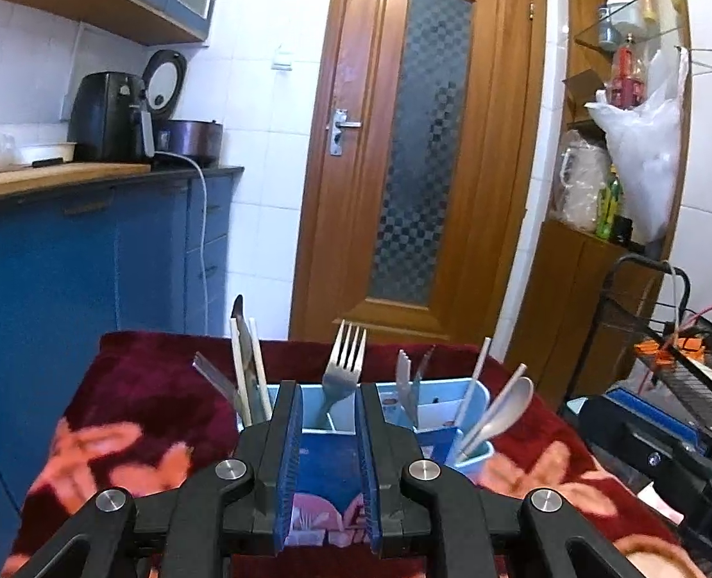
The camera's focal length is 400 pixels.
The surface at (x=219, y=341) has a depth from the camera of 522 millimetres.
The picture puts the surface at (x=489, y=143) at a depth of 1388 millimetres.
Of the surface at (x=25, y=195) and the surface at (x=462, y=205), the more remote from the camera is the surface at (x=462, y=205).
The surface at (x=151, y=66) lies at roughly 1110 millimetres from the camera.
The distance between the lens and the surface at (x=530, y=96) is 1314 millimetres.
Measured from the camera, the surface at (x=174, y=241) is 1076 millimetres away.
